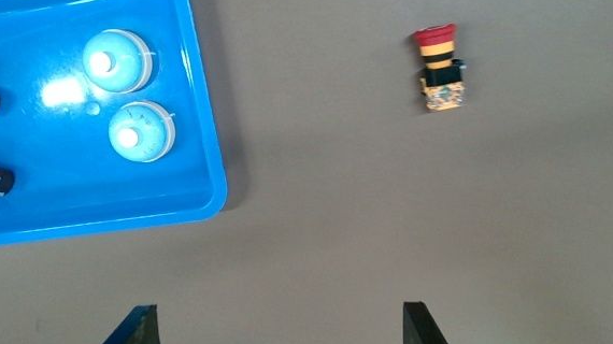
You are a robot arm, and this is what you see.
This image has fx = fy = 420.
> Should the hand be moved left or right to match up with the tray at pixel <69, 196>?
left
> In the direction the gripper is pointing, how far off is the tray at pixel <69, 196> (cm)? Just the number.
31.2
